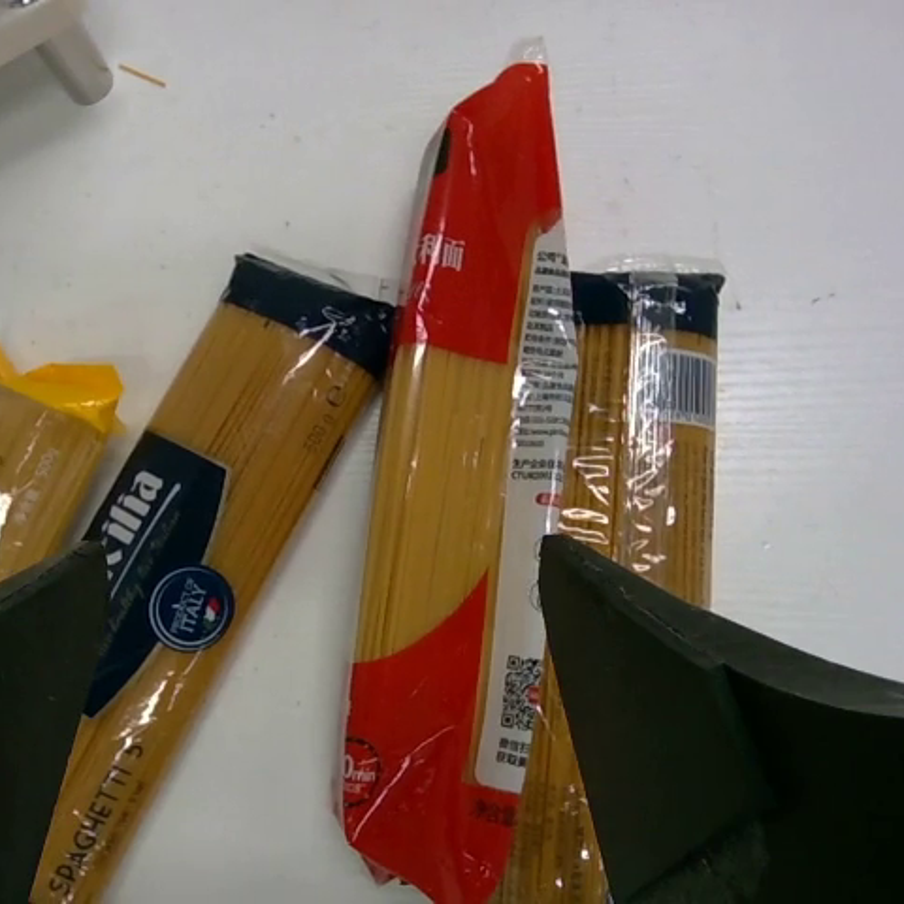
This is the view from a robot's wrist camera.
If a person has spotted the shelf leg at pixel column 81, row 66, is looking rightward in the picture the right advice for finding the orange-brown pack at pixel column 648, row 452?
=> yes
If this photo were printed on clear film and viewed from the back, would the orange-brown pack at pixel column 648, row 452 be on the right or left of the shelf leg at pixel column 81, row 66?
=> left
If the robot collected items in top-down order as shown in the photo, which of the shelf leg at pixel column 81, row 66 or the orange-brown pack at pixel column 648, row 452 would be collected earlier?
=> the shelf leg
